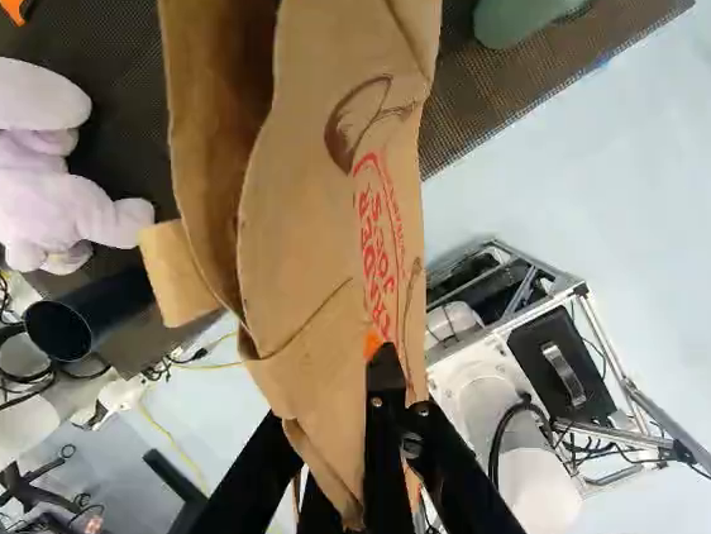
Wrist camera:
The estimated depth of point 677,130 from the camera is 99.9 cm.
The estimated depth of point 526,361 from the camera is 64.8 cm.
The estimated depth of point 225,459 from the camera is 150.1 cm.
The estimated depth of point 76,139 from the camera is 43.4 cm.
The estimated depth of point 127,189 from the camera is 49.8 cm.
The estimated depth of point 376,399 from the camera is 12.7 cm.
